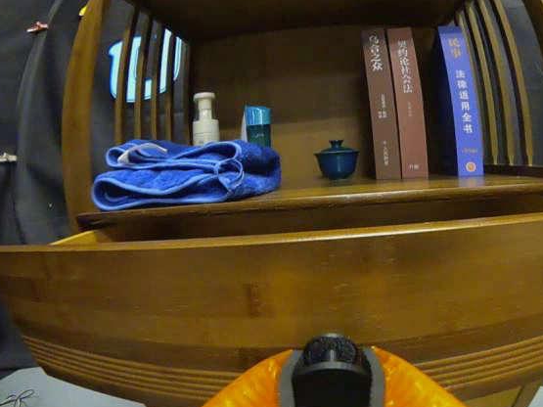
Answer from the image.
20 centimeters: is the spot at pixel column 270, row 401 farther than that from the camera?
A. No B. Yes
A. No
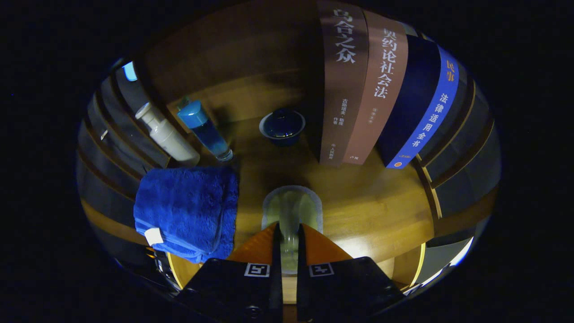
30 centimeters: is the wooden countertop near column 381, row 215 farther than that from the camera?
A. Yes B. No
B. No
